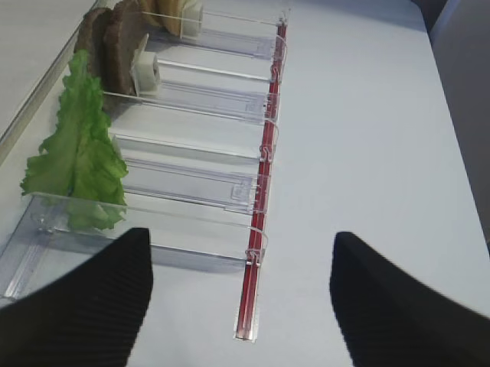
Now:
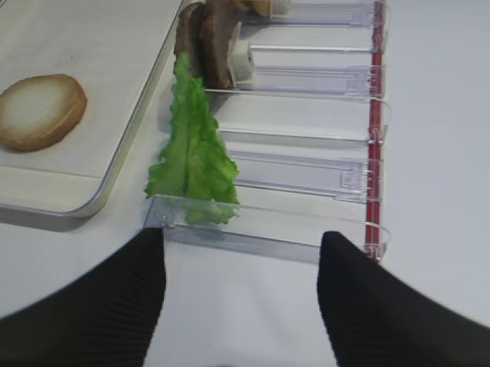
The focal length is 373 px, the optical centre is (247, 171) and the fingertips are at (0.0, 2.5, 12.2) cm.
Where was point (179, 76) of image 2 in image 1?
[73, 69]
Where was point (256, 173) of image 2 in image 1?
[151, 181]
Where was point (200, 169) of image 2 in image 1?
[88, 169]
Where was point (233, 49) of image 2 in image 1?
[138, 58]
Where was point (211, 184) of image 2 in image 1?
[99, 186]
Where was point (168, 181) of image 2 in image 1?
[50, 178]
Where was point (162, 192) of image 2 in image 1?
[42, 190]
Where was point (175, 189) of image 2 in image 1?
[58, 189]
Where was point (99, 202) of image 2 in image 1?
out of view
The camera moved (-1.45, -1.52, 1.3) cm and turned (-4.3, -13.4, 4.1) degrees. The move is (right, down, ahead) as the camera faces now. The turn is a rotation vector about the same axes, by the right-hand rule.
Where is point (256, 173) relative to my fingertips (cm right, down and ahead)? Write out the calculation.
Same point in image 1: (151, 181)
Lens distortion: small
Without the rotation = (151, 181) rotated by (4.3, 13.4, -4.1) degrees = (240, 157)
Shift in x = 240 - 256 = -16 px
Pixels from centre = 240 - 247 = -7 px
Depth = (focal length · move right - pixels from centre · move ahead) / shift = (373 · (-1.45) - (-7) · 1.3) / (-16) = (-540.85 - (-9.1)) / (-16) = -531.75 / (-16) = 33.2 cm
Right of the camera = (x - centre x) · depth / focal length = (256 - 247) · 33.2 / 373 = 0.8 cm
Down from the camera = (y - centre y) · depth / focal length = (173 - 171) · 33.2 / 373 = 0.2 cm
From the fingertips = (right, down, depth) - fingertips = (0.8, 0.2, 33.2) - (0.0, 2.5, 12.2) = (0.8, -2.3, 21.0) cm
If I closed now, would that point be between the fingertips? no
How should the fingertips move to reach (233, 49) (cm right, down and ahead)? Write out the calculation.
Same point in image 1: (138, 58)
Lens distortion: small, but the point shifts too little to triangulate reliably
Depth by eye ≈ 34.8 cm
Right of the camera = (x - centre x) · depth / focal length = (233 - 247) · 34.8 / 373 = -1.3 cm
Down from the camera = (y - centre y) · depth / focal length = (49 - 171) · 34.8 / 373 = -11.4 cm
From the fingertips = (right, down, depth) - fingertips = (-1.3, -11.4, 34.8) - (0.0, 2.5, 12.2) = (-1.3, -13.9, 22.6) cm
If I closed now, would that point be between the fingertips? no
